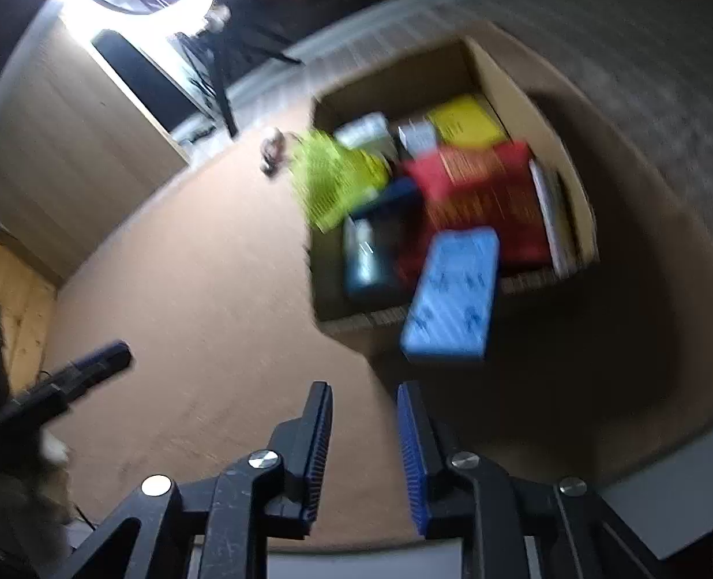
(1) Estimate depth: the blue block at (450, 297).
Solution: ~15.7 cm
(2) Estimate depth: pixel (288, 300).
Solution: ~30.9 cm
(3) Estimate depth: the box at (498, 90).
Solution: ~25.1 cm
(4) Estimate depth: pixel (506, 158).
Solution: ~20.7 cm
(5) Estimate depth: pixel (203, 420).
Solution: ~29.9 cm
